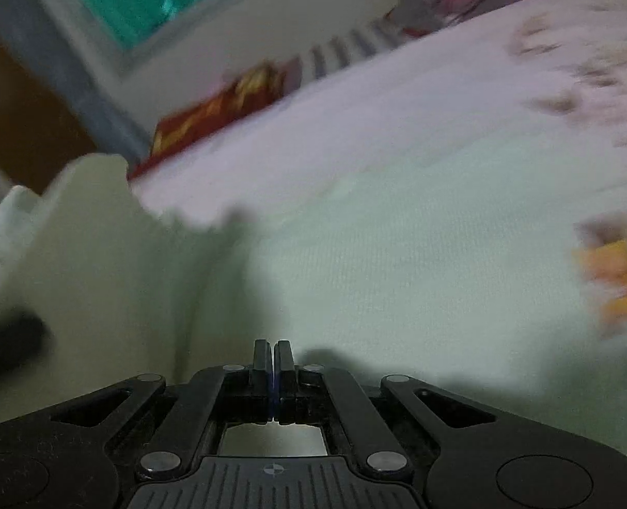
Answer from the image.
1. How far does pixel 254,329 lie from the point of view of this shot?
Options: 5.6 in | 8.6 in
8.6 in
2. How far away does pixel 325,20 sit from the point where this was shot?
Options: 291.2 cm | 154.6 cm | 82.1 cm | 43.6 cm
154.6 cm
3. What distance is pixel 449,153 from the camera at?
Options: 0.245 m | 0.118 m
0.245 m
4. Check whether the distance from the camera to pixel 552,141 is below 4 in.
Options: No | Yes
No
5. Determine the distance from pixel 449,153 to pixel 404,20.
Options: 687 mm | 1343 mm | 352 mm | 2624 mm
1343 mm
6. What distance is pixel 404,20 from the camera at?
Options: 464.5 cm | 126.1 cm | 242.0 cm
126.1 cm
